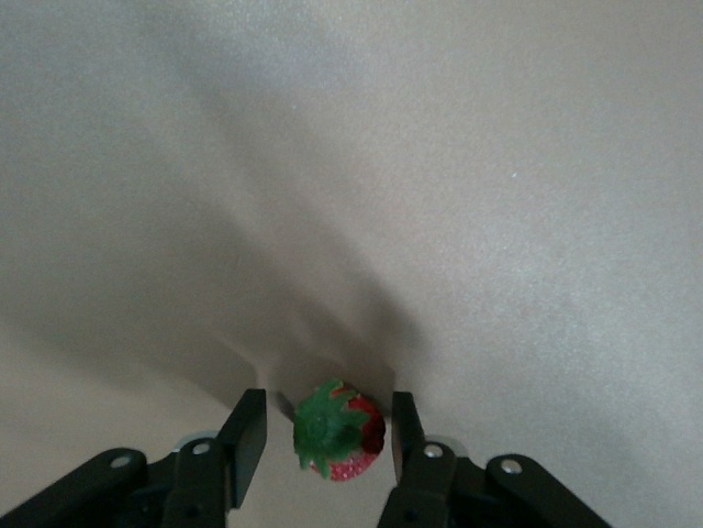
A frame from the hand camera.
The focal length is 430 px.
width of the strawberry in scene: 34 millimetres
